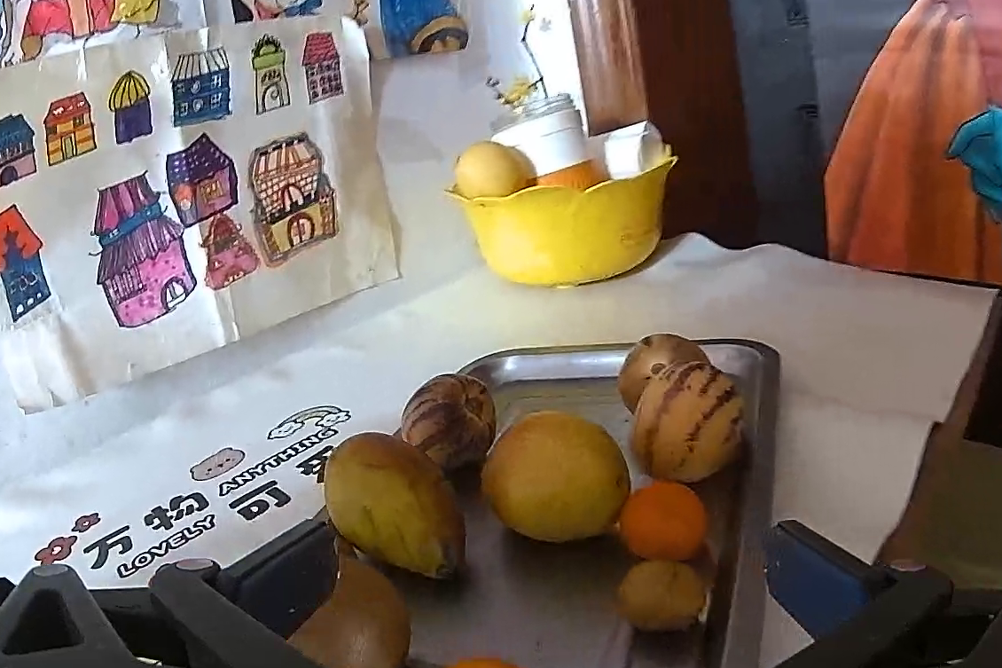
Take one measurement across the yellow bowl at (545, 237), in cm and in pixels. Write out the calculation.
Actual size ≈ 16.4 cm
Opposite edges: (477, 244), (661, 210)
Size in the image = √((661 - 477)² + (244 - 210)²) = 187 px
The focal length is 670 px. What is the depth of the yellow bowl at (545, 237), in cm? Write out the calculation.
Depth = focal length × actual size / size in the image = 670 × 16.4 / 187 = 58.8 cm
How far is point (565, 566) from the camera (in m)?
0.261
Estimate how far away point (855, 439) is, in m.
0.295
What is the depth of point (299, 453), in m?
0.387
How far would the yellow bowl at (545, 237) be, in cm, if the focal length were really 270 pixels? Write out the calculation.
Depth = focal length × actual size / size in the image = 270 × 16.4 / 187 = 23.7 cm
